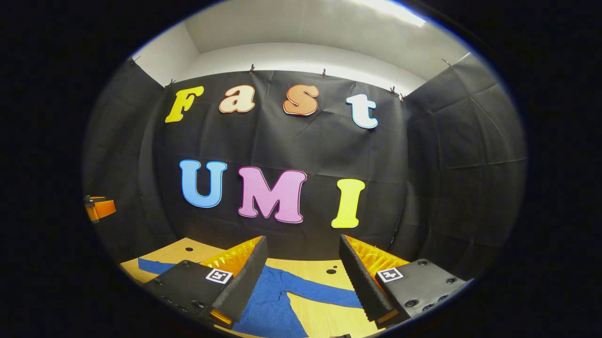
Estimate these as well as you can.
**Find the depth of point (x=251, y=211). Roughly is fine.**
76 cm

**How far is the wooden worktop at (x=324, y=274) from me, looking through this camera? Roughly is fine.**
63 cm

**Camera-to-point (x=283, y=276) range? Roughly is fine.**
60 cm

**Estimate the distance that separates the wooden worktop at (x=324, y=274) and point (x=401, y=85). Roughly is fine.**
192 cm

**Work out how far point (x=399, y=76) is from the camera's viewpoint. Roughly is fine.**
107 cm

**Report the depth value at point (x=282, y=277). Roughly is fine.**
59 cm

**distance from camera to point (x=330, y=115)? Roughly is fine.**
85 cm

**What distance is there between point (x=399, y=76) and point (x=282, y=277)? Roughly is fine.**
221 cm

